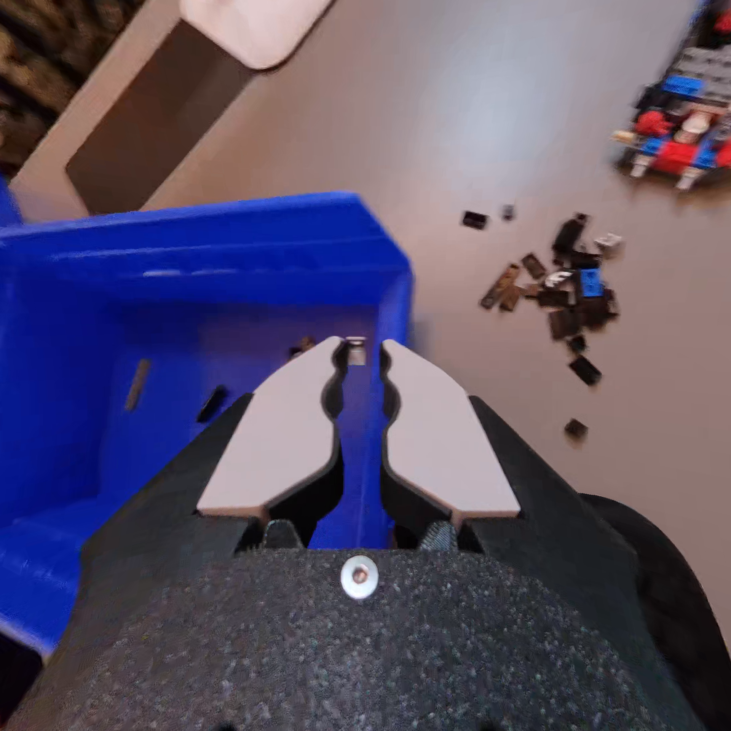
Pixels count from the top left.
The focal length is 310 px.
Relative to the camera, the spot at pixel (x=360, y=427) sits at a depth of 21.5 cm.
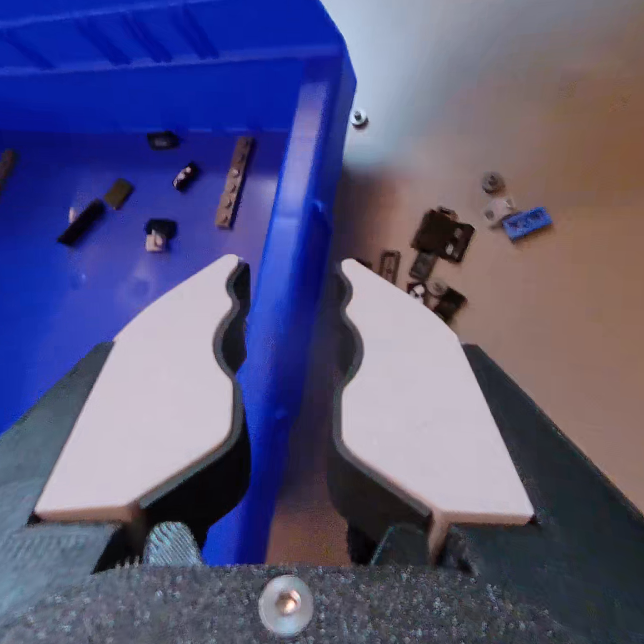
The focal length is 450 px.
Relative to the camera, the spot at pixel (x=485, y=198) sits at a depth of 19.1 cm.
